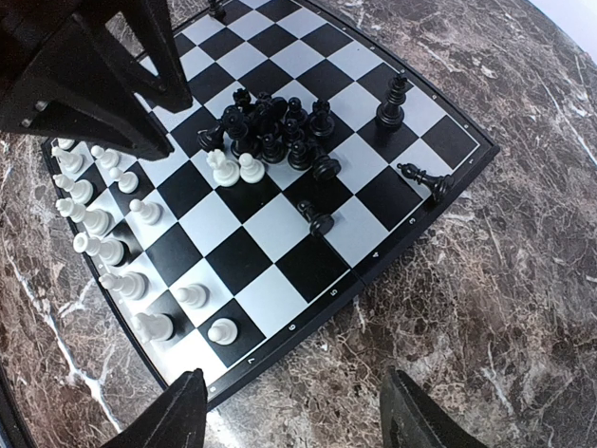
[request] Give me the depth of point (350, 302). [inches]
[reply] 7.9in
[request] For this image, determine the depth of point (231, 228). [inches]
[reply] 7.9in
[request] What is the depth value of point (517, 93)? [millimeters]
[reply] 229mm
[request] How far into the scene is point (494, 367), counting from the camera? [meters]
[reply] 0.179m
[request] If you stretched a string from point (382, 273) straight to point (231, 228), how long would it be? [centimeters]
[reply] 10.1cm
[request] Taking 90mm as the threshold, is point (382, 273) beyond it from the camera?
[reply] yes
